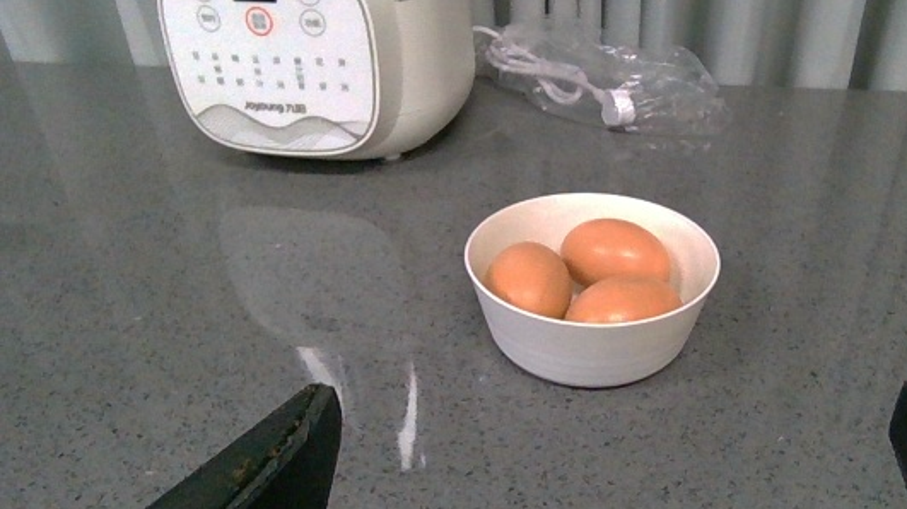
In this image, the uppermost egg at (x=605, y=246) sits on the gripper's right.
